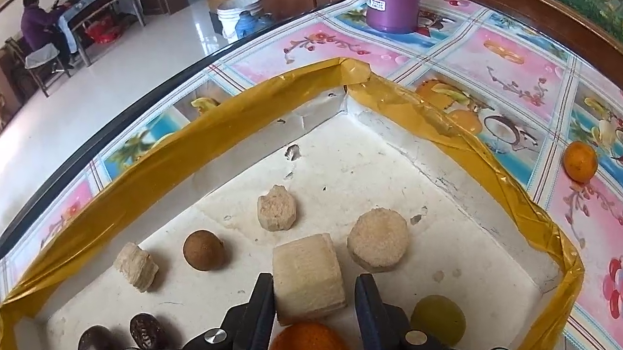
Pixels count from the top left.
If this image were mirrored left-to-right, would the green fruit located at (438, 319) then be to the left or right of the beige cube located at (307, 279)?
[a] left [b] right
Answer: a
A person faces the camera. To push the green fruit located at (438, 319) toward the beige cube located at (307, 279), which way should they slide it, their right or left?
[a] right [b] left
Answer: a
